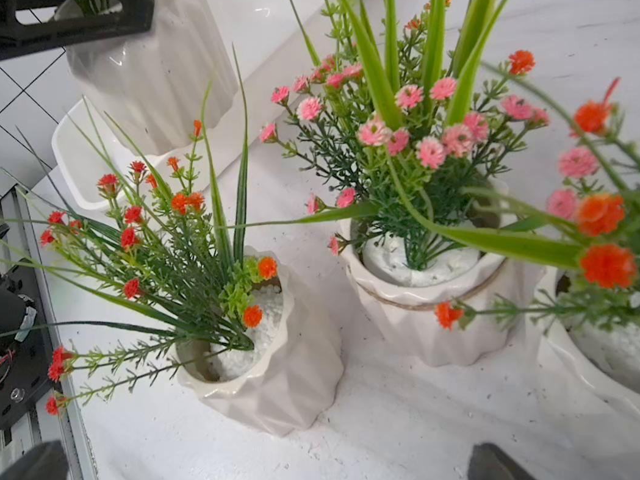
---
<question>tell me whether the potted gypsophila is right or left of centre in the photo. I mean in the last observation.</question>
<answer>left</answer>
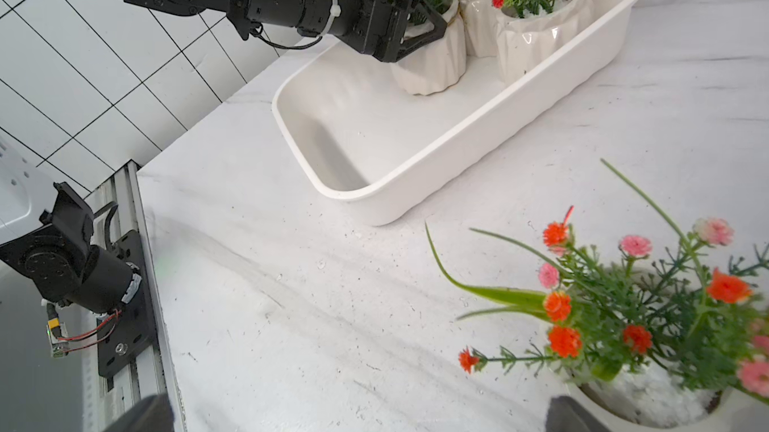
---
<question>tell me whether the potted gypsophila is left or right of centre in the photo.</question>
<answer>right</answer>
